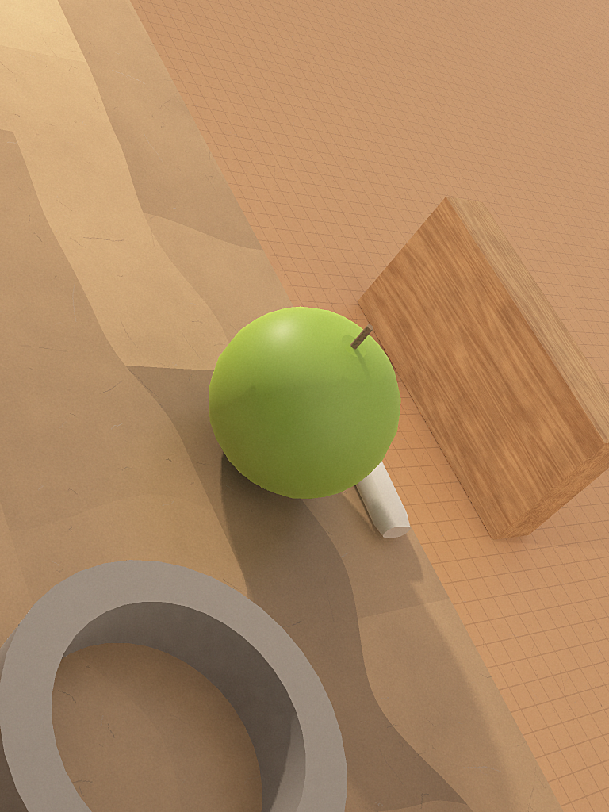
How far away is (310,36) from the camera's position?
2819 millimetres

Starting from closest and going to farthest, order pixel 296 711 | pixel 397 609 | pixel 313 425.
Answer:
1. pixel 296 711
2. pixel 313 425
3. pixel 397 609

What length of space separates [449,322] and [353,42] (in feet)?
3.93

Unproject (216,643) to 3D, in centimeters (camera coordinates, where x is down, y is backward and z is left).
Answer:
(7.0, -35.0, 2.6)

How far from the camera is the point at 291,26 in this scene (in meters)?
2.79

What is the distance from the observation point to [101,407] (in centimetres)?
40.7

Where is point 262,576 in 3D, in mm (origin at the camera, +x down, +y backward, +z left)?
(58, -399, 14)

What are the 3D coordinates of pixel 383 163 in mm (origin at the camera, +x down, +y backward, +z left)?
(-535, -2607, -174)

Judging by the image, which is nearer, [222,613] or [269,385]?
[222,613]

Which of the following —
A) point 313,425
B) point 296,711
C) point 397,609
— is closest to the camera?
point 296,711

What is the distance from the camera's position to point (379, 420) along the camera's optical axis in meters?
0.40

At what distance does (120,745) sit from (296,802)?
5.2 cm

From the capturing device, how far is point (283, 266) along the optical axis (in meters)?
2.13

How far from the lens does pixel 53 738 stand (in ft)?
0.95

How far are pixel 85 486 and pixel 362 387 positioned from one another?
0.10m

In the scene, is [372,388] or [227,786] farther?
[372,388]

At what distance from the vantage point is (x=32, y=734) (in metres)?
0.29

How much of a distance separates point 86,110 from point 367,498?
21.5cm

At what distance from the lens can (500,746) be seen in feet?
1.35

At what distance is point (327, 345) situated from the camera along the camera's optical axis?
39.4cm

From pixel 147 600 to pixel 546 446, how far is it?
1.59 meters

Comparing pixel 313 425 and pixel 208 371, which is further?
pixel 208 371

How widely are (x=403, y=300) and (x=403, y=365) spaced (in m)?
0.12
